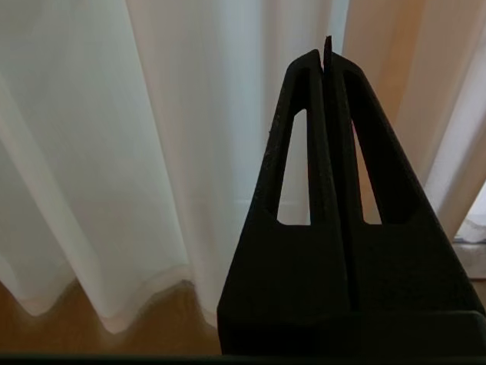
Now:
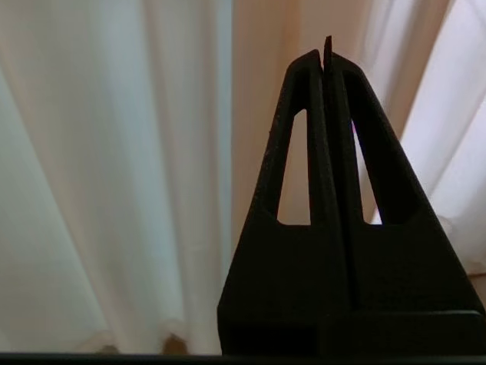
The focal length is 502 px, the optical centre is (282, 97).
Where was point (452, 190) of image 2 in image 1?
out of view
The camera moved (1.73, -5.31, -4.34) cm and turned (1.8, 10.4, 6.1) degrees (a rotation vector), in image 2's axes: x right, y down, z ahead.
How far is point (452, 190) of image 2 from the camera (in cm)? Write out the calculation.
Match in image 1: out of view, so can't triangulate
Estimated depth ≈ 115.0 cm
